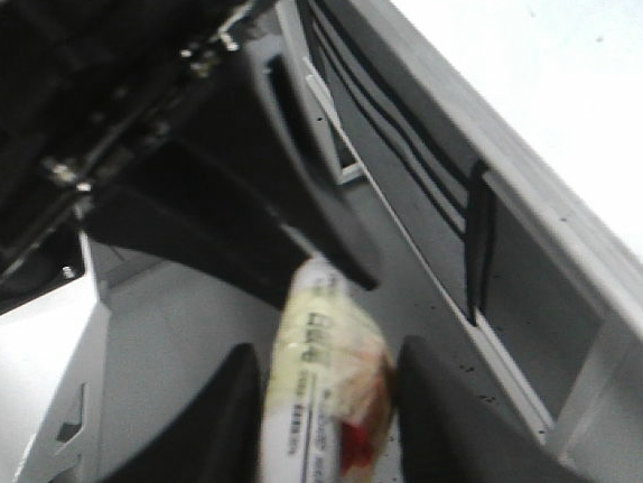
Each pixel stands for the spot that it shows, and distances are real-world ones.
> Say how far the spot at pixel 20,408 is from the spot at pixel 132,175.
0.341 m
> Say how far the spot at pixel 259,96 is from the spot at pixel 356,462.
0.076 m
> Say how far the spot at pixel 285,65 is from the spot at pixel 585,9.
0.175 m
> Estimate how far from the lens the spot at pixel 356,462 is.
0.105 m
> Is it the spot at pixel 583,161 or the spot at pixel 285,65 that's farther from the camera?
The spot at pixel 583,161
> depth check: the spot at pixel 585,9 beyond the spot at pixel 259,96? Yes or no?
Yes
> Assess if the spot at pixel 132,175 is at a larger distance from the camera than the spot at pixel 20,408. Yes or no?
No
